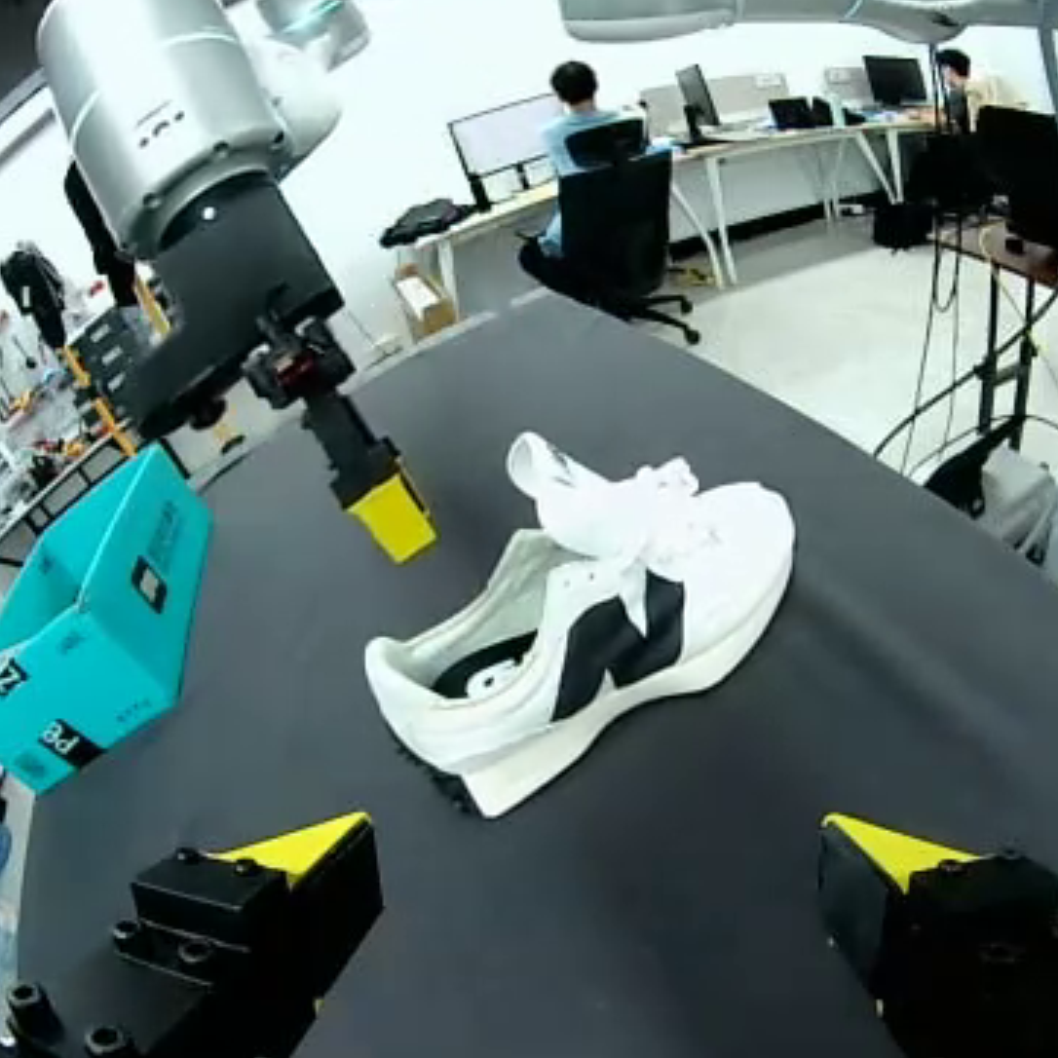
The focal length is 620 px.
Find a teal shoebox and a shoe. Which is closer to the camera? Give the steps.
Teal shoebox: at (89, 638), depth ≈ 43.6 cm
Shoe: at (641, 591), depth ≈ 34.9 cm
Compare the depths: 34.9 < 43.6
Closer to the camera: shoe
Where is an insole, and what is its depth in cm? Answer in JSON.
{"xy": [483, 667], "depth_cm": 36.6}
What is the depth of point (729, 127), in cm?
261.6
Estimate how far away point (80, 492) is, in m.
2.701
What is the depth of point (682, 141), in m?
2.598
